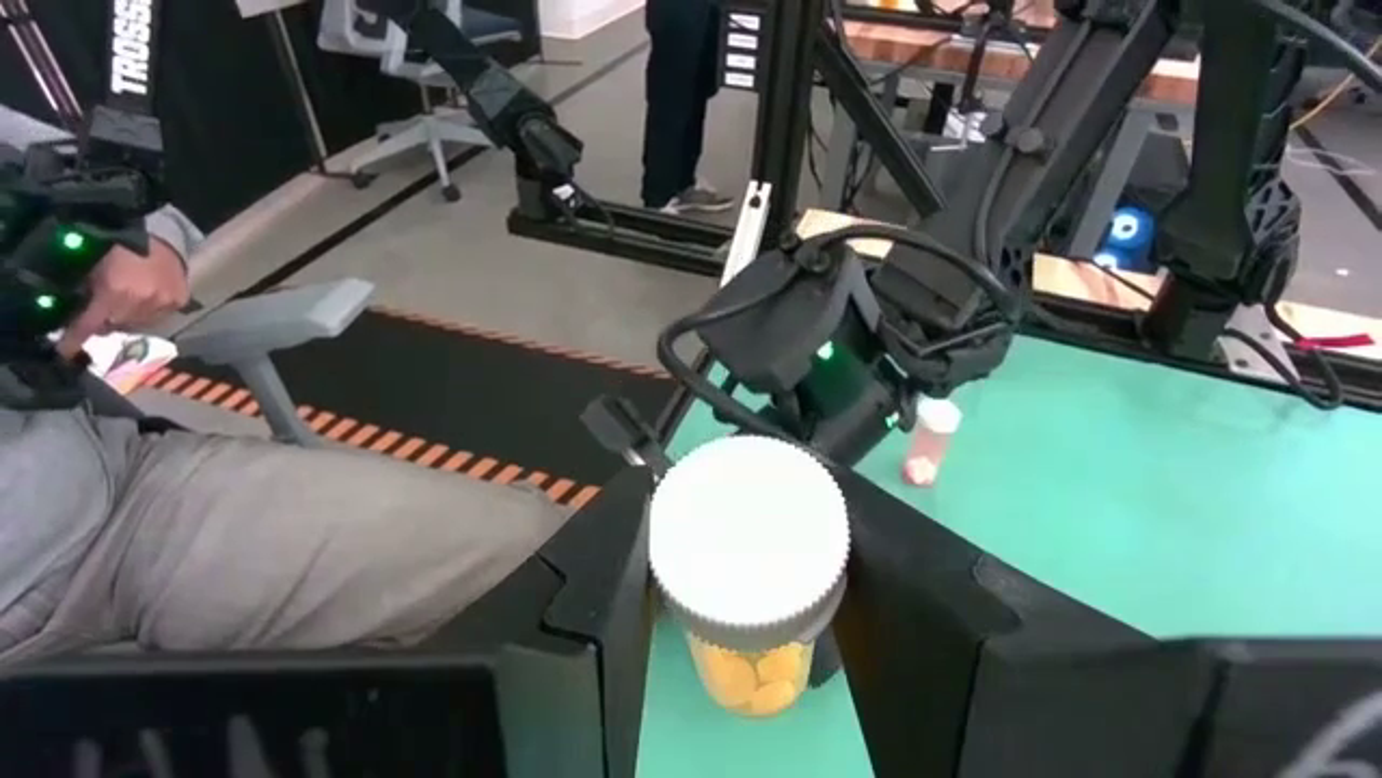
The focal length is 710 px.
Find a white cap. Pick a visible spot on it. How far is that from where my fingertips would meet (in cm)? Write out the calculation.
Where the fingertips would meet: pixel (753, 508), depth: about 10.9 cm
White cap: pixel (746, 511), depth: about 8.5 cm
Ahead = object depth - fingertip depth = 8.5 - 10.9 = -2.4 cm
Right of the fingertips: about -0.3 cm
Down from the fingertips: about -0.4 cm
Total distance = sqrt(ahead^2 + right^2 + down^2) = sqrt((-2.4)^2 + (-0.3)^2 + (-0.4)^2) = 2.5 cm
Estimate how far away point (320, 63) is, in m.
2.370
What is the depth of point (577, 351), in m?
1.842
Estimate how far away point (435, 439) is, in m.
1.586
